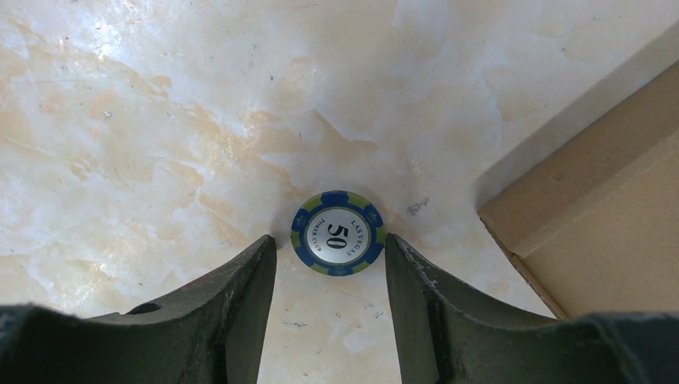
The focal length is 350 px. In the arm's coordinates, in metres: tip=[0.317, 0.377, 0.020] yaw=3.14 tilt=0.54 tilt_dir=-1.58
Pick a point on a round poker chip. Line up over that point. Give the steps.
Round poker chip: pixel (338, 236)
Spot straight below the gripper: (330, 241)
Offset right in the image ≈ 0.003 m
Offset up in the image ≈ 0.004 m
Image right, in the arm's axes = (cos(yaw), sin(yaw)) = (cos(3.14), sin(3.14)) = (-1.000, 0.002)
Image up, in the arm's axes = (-sin(yaw), cos(yaw)) = (-0.002, -1.000)
Move = offset right × image right + offset up × image up = 0.003 × (-1.000, 0.002) + 0.004 × (-0.002, -1.000) = (-0.003, -0.004) m
Goal = tip + move = (0.317, 0.377) + (-0.003, -0.004) = (0.314, 0.373) m
Distance to move = √((-0.003)² + (-0.004)²) = 0.005 m
Lined up before the move (within 0.02 m)? 0.005 < 0.02, so yes
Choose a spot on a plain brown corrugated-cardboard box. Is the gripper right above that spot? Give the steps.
Plain brown corrugated-cardboard box: pixel (545, 212)
Spot straight below the gripper: (330, 241)
Offset right in the image ≈ 0.072 m
Offset up in the image ≈ 0.025 m
Image right, in the arm's axes = (cos(yaw), sin(yaw)) = (cos(3.14), sin(3.14)) = (-1.000, 0.002)
Image up, in the arm's axes = (-sin(yaw), cos(yaw)) = (-0.002, -1.000)
Move = offset right × image right + offset up × image up = 0.072 × (-1.000, 0.002) + 0.025 × (-0.002, -1.000) = (-0.072, -0.025) m
Goal = tip + move = (0.317, 0.377) + (-0.072, -0.025) = (0.245, 0.352) m
Distance to move = √((-0.072)² + (-0.025)²) = 0.076 m
Lined up (within 0.02 m)? 0.076 ≥ 0.02, so no
